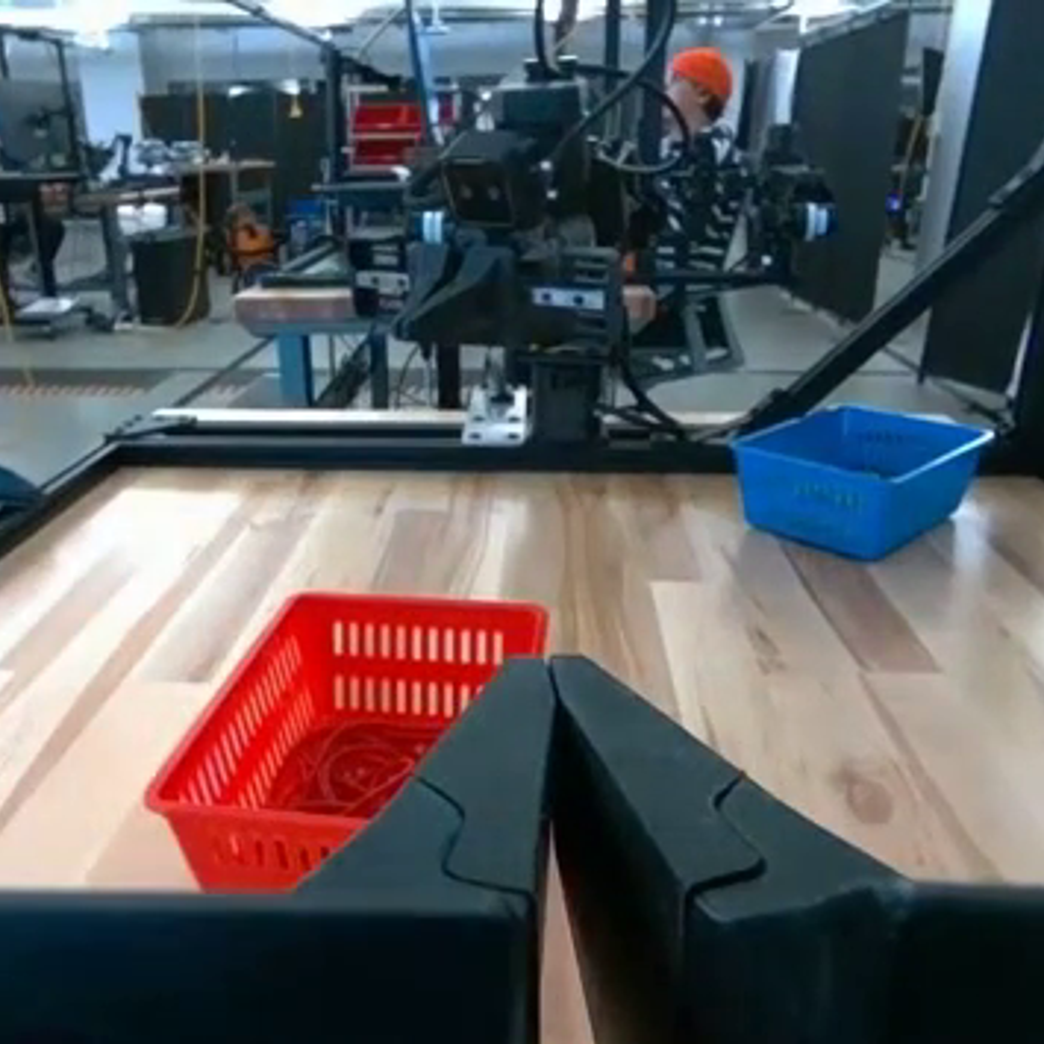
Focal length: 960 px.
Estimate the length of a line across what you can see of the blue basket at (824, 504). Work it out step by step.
Physical size ≈ 15.3 cm
Edges: (736, 460), (959, 501)
Size in pixels = √((959 - 736)² + (501 - 460)²) = 227 px
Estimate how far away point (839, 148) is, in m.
4.328
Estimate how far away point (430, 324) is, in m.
0.538
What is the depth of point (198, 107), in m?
4.796
